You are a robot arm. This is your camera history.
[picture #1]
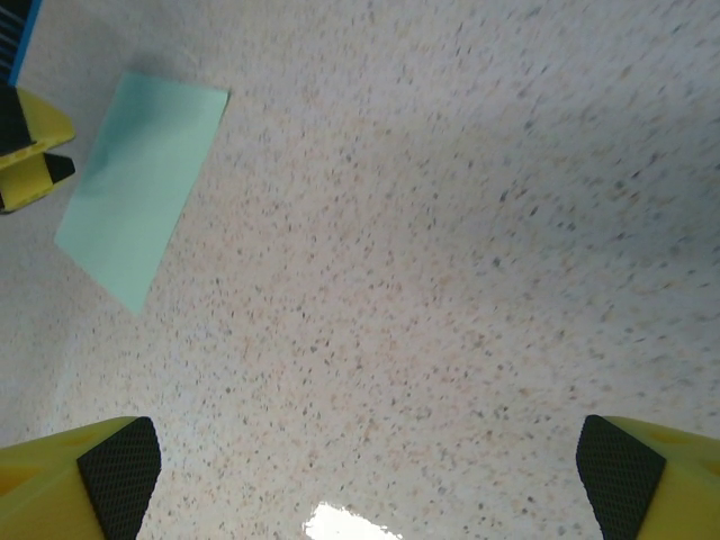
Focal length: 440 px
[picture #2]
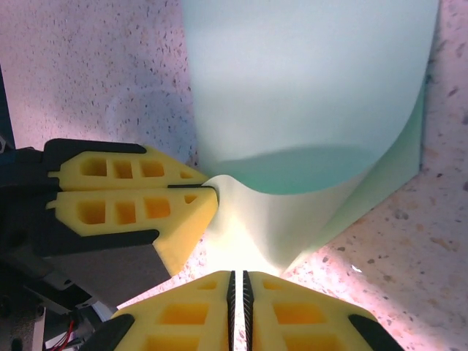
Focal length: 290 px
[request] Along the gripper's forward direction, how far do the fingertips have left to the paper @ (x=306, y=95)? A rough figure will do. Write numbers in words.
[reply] three centimetres
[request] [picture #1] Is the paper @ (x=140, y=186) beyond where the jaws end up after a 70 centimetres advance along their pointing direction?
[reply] no
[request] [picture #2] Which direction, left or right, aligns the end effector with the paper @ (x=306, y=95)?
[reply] right
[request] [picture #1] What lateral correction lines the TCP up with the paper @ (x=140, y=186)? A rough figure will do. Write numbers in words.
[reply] twenty centimetres to the left
